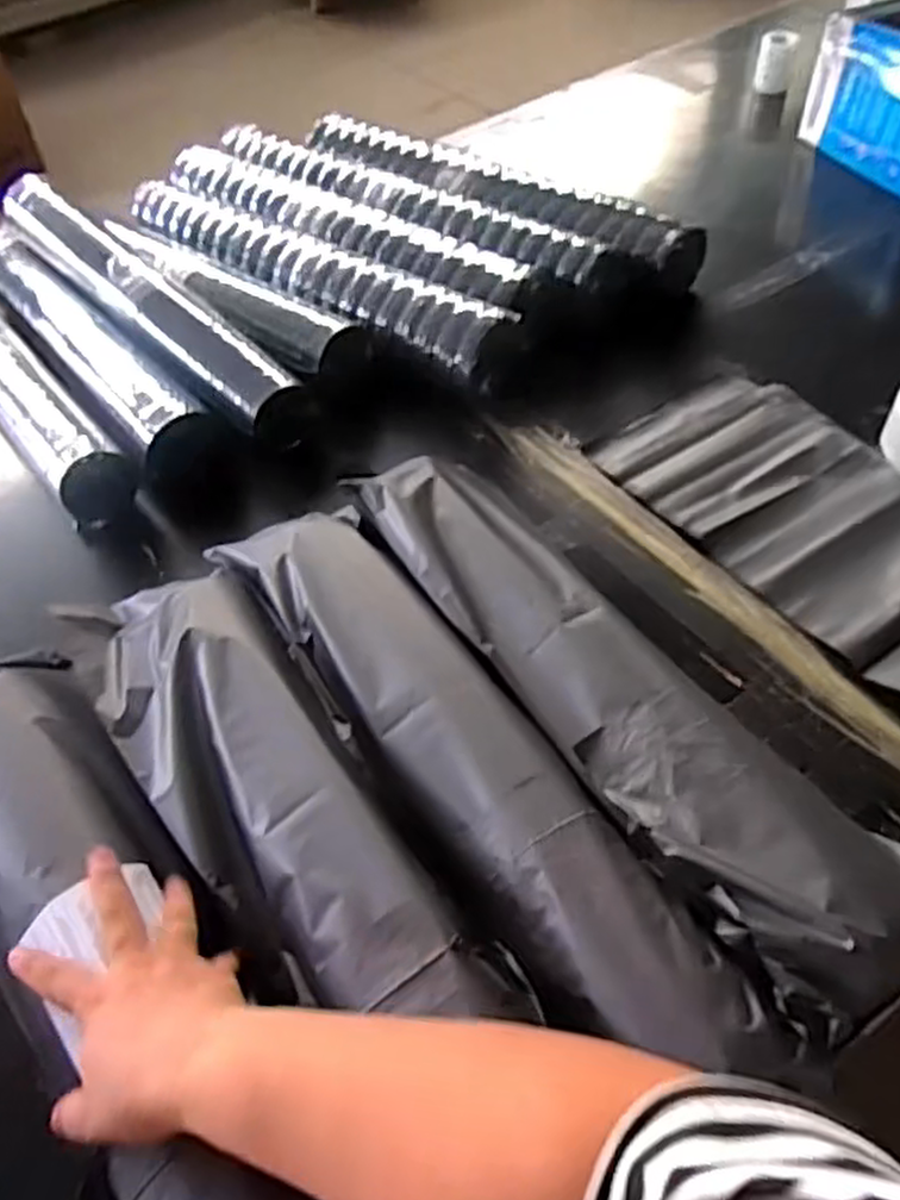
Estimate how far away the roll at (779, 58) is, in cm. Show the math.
Edge pixels: (783, 28), (766, 97)
Physical size: about 10.9 cm
Size in pixels = sqrt((783 - 766)^2 + (97 - 28)^2) = 71 px
Focal length: about 860 px
Depth = focal length * physical size / size in pixels = 860 * 10.9 / 71 = 132.0 cm
